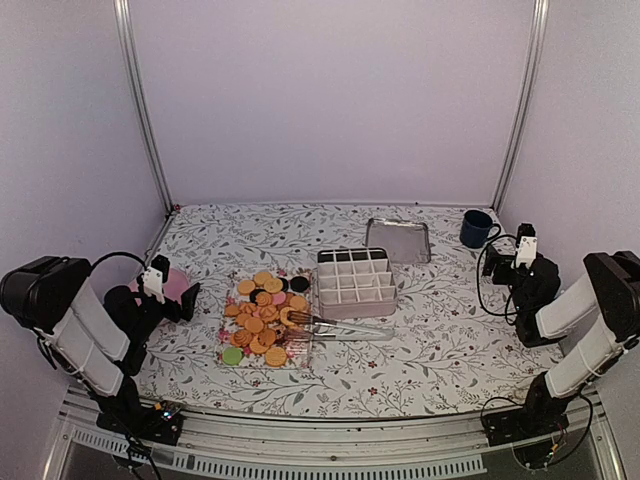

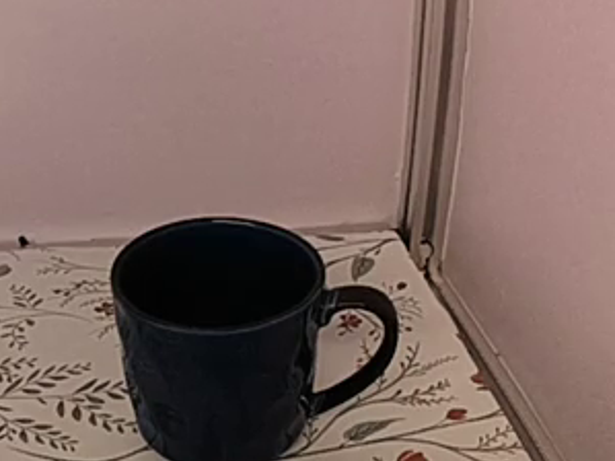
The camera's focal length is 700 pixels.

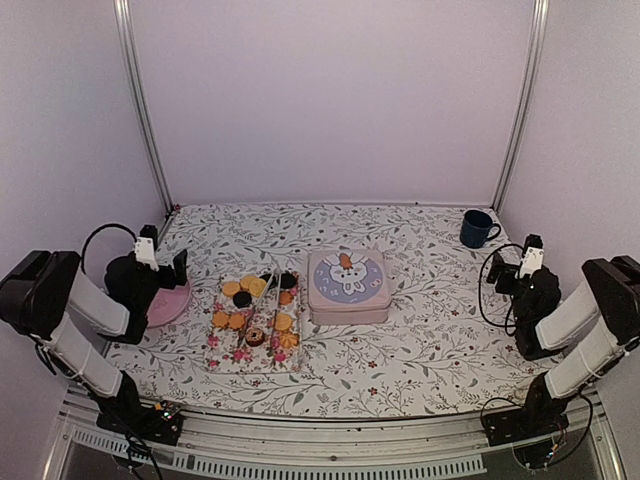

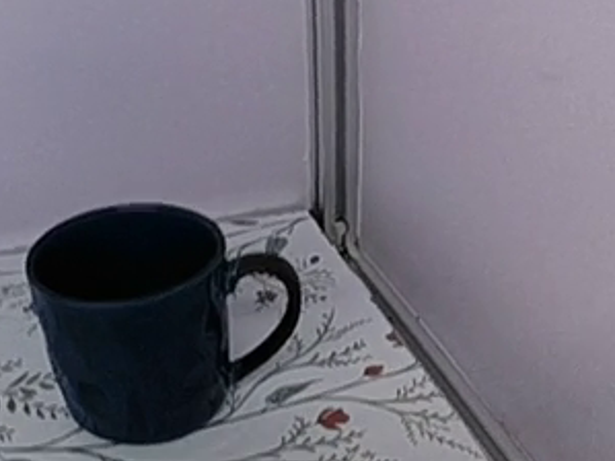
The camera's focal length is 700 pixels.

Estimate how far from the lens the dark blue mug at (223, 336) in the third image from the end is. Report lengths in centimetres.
approximately 25.2 cm

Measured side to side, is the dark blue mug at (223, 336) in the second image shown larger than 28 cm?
nope

